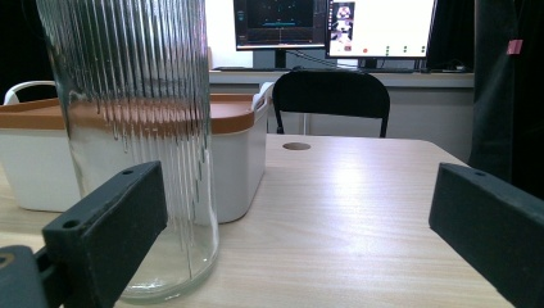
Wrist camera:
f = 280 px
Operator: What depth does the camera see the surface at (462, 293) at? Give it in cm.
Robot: 17.4 centimetres
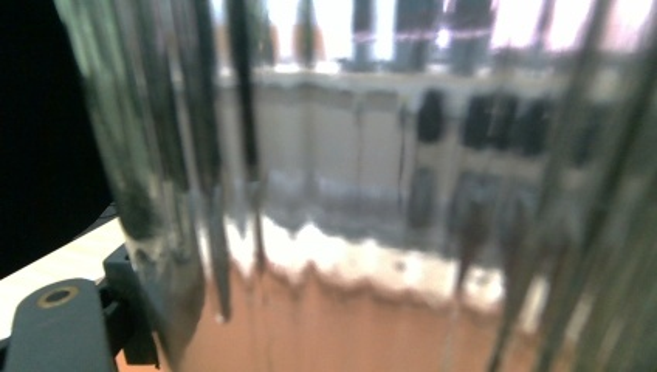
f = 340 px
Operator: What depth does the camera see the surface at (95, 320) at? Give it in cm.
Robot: 6.1 centimetres
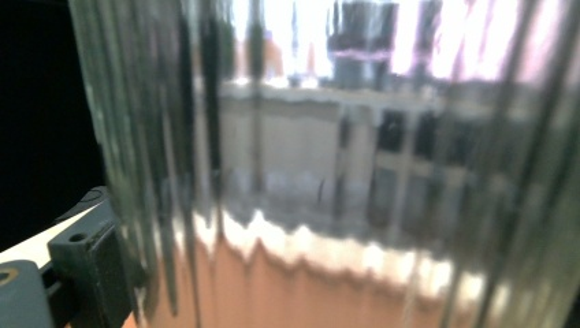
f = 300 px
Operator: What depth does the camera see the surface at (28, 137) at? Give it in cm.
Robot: 116.1 centimetres
